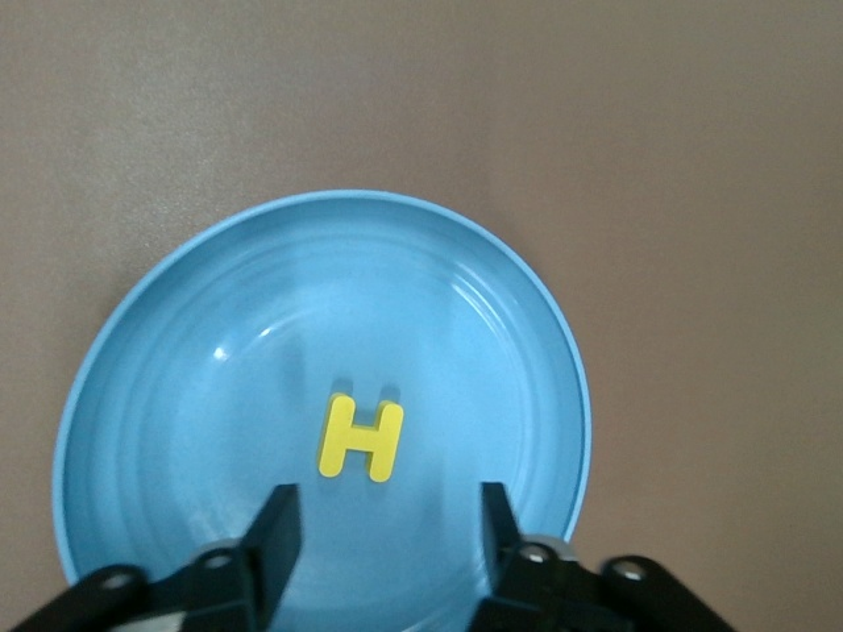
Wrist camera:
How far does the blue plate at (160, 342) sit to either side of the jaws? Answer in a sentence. Laterally, the blue plate at (160, 342) lies away from the gripper tips by 0.079 m left.
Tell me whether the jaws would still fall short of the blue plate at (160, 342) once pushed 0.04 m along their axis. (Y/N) N
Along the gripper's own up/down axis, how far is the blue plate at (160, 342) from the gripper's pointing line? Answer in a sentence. The TCP, moving up or down in the tool frame to center on the blue plate at (160, 342), needs to go 0.050 m up.
